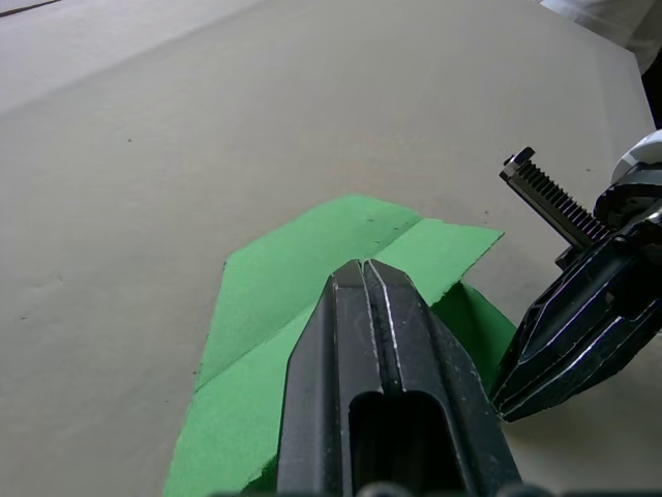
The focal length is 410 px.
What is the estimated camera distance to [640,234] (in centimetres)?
13.1

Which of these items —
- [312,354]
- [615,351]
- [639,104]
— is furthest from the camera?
[639,104]

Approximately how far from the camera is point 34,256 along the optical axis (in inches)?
5.03

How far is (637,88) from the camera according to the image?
0.429 meters

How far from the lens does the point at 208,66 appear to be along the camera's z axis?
21.8 centimetres

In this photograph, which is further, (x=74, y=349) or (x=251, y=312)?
(x=251, y=312)

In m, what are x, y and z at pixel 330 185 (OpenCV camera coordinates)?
(0.000, -0.028, 0.192)

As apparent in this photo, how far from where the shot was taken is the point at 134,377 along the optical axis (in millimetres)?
117

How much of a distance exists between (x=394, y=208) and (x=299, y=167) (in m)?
0.049

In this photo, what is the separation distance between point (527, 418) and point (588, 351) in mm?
31

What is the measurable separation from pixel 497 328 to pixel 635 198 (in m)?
0.069

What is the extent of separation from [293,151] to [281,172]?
0.053 ft

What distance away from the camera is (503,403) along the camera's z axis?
0.139 meters

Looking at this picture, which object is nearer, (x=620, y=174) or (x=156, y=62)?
(x=620, y=174)

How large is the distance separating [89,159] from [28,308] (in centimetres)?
6.5

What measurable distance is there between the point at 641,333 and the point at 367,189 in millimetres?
121

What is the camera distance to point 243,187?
17.5 cm

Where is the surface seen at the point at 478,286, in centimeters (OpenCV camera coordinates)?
(6.5, 1.7, 17.9)

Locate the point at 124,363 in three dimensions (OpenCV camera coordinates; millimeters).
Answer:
(-60, 34, 118)

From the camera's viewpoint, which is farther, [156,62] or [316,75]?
[316,75]

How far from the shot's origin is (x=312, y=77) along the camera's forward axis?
9.58 inches

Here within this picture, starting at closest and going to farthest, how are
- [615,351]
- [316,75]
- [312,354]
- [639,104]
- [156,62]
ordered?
[312,354] < [615,351] < [156,62] < [316,75] < [639,104]

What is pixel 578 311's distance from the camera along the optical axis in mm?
136
